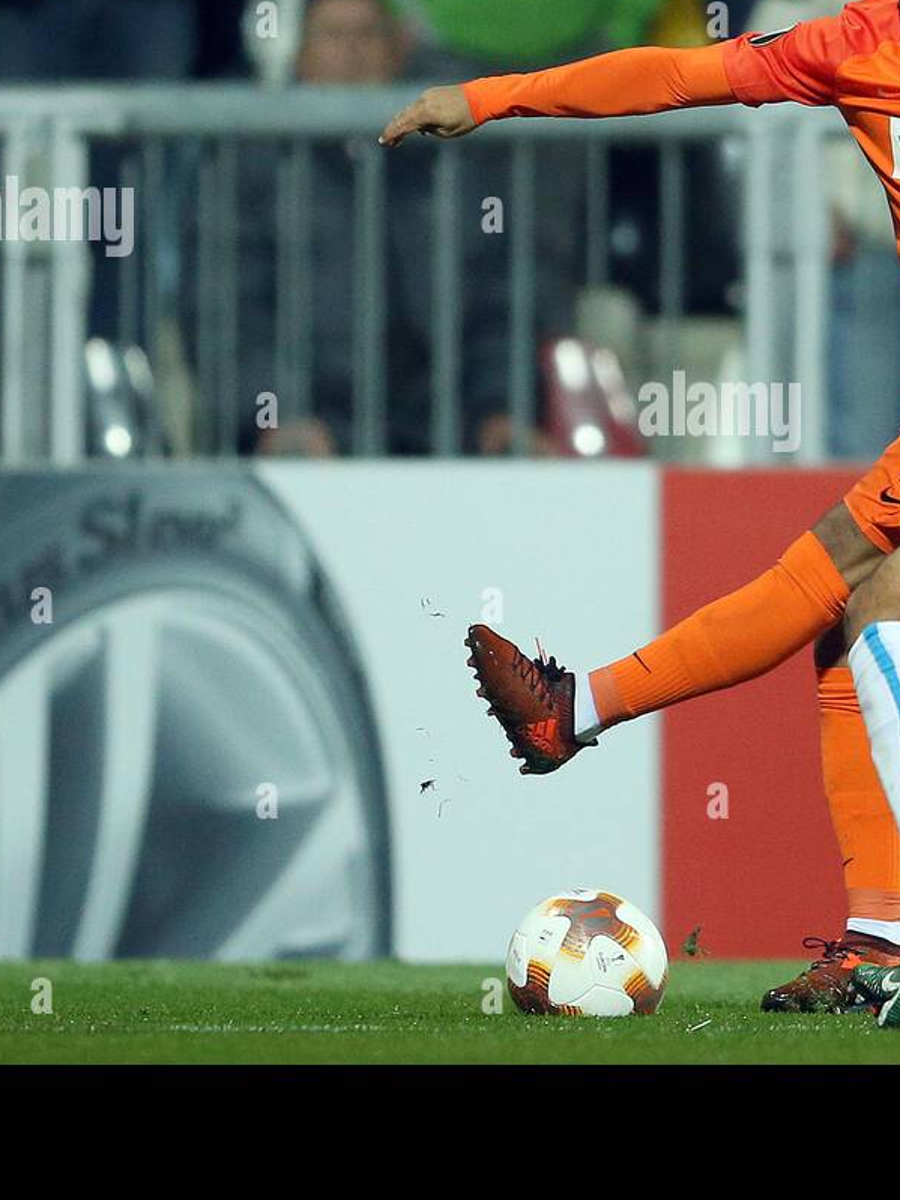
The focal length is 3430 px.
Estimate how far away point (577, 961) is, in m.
7.008
